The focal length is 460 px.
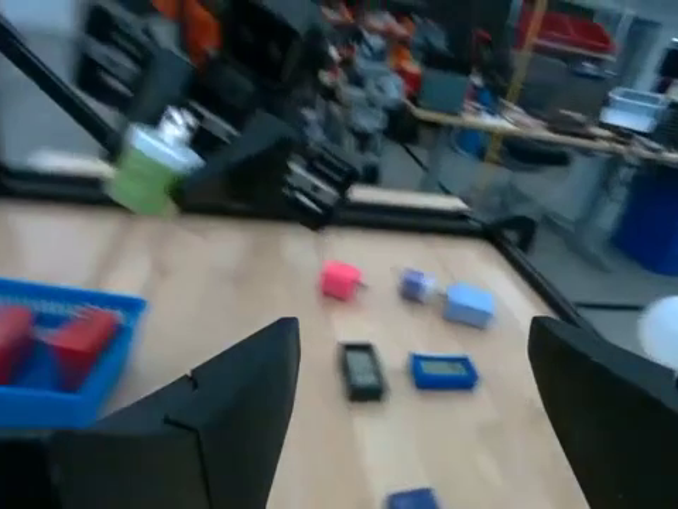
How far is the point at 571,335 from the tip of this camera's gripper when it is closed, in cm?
3.5

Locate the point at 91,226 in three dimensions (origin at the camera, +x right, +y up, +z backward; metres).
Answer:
(-0.307, 0.034, -0.586)

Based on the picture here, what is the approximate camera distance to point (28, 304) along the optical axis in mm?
386

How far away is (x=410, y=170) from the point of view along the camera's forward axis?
348.6cm

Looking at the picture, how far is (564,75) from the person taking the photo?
8.608 feet

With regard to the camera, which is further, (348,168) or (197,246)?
(197,246)

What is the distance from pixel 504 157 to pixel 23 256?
2.879 metres

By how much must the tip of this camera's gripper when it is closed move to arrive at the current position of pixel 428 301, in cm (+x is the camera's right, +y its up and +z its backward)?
(9.3, -4.0, -44.8)

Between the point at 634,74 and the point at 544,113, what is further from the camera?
the point at 634,74

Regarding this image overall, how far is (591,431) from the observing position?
0.254ft

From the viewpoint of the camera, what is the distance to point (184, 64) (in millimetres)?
260

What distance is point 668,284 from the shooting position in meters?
2.659

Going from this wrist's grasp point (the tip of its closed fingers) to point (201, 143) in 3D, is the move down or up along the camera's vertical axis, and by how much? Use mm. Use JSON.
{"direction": "up", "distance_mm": 86}

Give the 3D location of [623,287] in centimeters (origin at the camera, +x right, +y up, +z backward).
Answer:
(165.1, -19.2, -252.2)

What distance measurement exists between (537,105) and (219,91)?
2904mm

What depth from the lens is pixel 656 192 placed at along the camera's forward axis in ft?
8.951

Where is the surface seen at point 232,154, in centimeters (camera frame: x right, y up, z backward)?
(-5.6, 5.3, -24.8)

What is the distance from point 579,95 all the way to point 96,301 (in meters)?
2.902

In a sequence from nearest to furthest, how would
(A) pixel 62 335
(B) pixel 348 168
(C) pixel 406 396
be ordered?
(B) pixel 348 168 → (A) pixel 62 335 → (C) pixel 406 396

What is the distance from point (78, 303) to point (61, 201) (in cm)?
30.8

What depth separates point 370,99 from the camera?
2.124m

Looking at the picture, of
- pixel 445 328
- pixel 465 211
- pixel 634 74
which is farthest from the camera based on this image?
pixel 634 74

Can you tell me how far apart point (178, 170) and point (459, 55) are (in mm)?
2205

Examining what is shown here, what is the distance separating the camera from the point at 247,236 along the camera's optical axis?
2.065 feet

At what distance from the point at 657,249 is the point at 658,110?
0.885 meters

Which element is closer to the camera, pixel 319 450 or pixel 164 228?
pixel 319 450

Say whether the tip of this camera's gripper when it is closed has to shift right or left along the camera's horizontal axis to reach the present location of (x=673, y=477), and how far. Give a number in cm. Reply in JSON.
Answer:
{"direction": "right", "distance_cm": 2.7}
